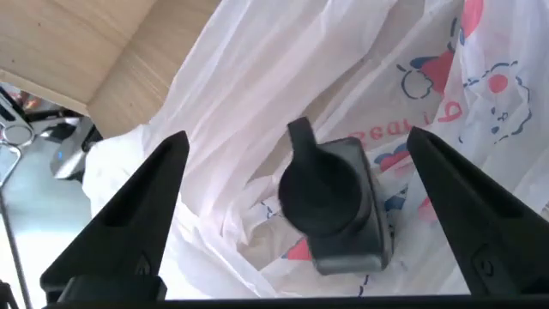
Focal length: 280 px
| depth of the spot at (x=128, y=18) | 44.7 cm. |
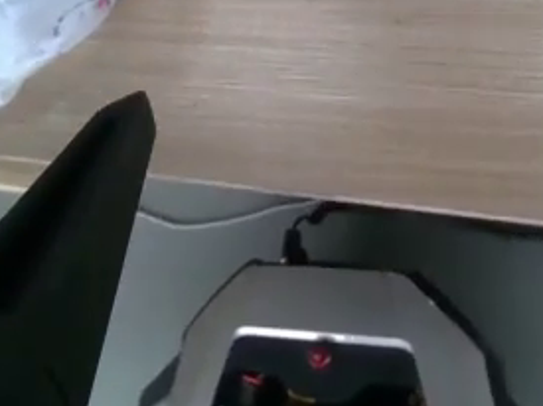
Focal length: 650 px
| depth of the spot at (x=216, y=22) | 39.9 cm. |
